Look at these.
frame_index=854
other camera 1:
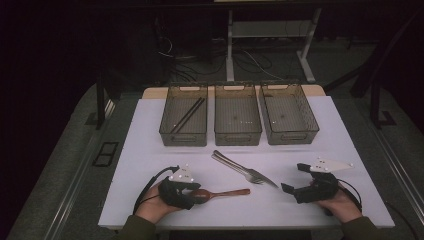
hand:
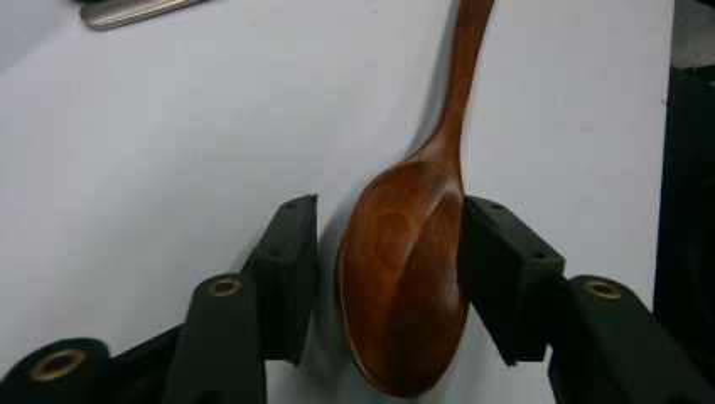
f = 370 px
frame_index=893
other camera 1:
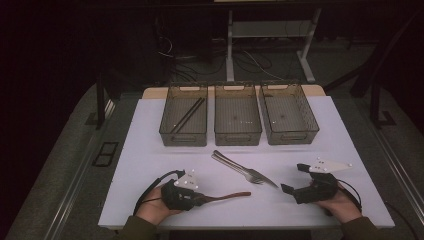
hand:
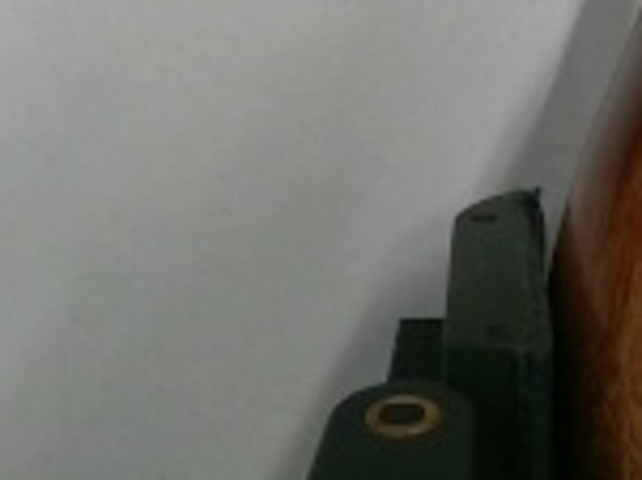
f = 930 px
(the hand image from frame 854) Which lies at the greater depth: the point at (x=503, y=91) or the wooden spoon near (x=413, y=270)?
Looks like the point at (x=503, y=91).
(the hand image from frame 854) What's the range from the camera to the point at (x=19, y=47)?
Depth: 13.0 cm.
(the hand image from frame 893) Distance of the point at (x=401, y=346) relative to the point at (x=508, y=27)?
I'd say 5.3 cm.
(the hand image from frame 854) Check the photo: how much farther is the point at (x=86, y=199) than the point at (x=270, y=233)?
Close to 3.3 cm.
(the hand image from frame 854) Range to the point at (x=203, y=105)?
I'd estimate 13.0 cm.
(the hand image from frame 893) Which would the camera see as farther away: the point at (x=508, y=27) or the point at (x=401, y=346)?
The point at (x=508, y=27) lies farther out.
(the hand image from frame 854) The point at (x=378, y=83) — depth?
Roughly 14.4 cm from the viewpoint.
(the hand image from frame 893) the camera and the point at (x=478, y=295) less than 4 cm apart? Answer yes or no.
No.
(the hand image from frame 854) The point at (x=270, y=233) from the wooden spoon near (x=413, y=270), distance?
That's roughly 3.4 cm.
